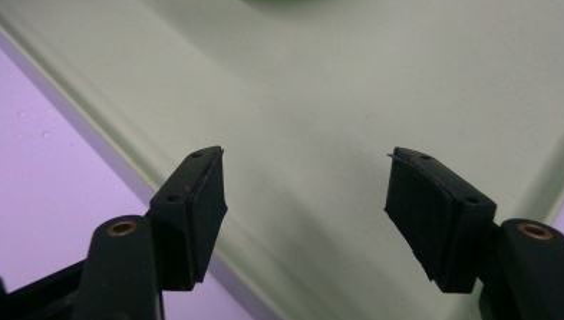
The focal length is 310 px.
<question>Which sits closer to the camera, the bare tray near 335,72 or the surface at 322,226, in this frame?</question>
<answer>The surface at 322,226 is closer to the camera.</answer>
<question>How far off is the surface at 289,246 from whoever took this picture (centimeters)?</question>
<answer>The camera is 14.2 cm from the surface at 289,246.</answer>
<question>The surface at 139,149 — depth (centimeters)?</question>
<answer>I'd say 16.2 cm.</answer>
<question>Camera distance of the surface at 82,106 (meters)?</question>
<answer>I'd say 0.173 m.</answer>
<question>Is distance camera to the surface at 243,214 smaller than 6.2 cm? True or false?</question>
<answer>False</answer>
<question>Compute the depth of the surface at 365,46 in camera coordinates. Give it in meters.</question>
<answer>It's roughly 0.184 m from the lens.</answer>
